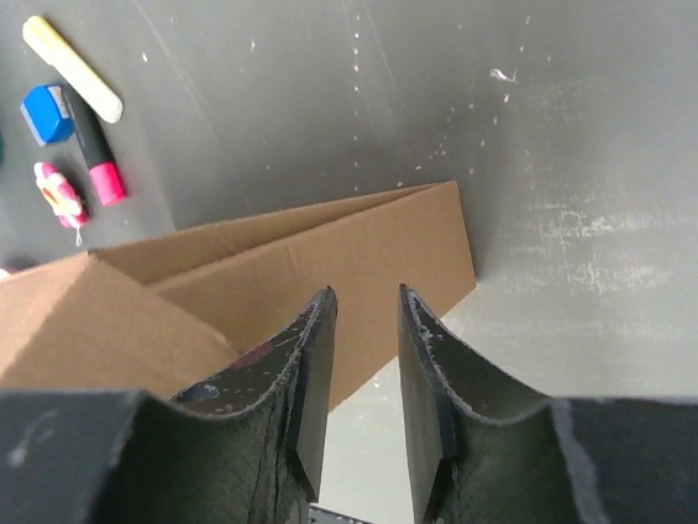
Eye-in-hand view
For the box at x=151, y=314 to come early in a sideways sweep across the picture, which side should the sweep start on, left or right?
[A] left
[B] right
[A]
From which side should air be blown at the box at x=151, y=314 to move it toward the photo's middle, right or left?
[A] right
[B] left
[B]
